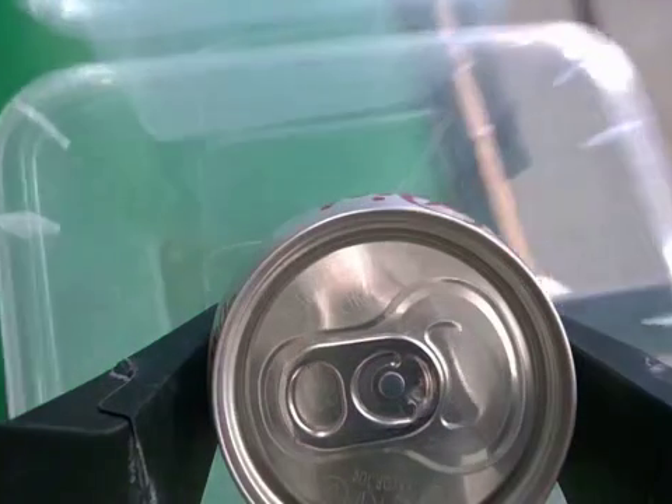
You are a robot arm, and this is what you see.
1. What's the camera depth reading for point (104, 473)? Tell me briefly.
Point (104, 473) sits about 0.054 m away.
2. Nearer to camera: point (283, 111), or point (392, 354)? Tell me briefly.
It's point (392, 354).
3. Looking at this photo, what's the depth of point (283, 324)? Tell me briefly.
Depth: 0.074 m.
4. camera to point (154, 430) distance pls
Tell me briefly.
Depth: 0.066 m.
5. What is the Euclidean distance between point (283, 111) and point (283, 324)? Tell me briefly.
0.294 m
6. In this picture, how far from the camera is point (616, 263)? Tell me briefly.
Somewhere near 0.368 m.
7. Depth estimate for point (137, 72), please. Tell me briefly.
0.327 m.
8. distance from point (104, 473) to point (154, 430)? Tell me briefly.
Just about 0.012 m.
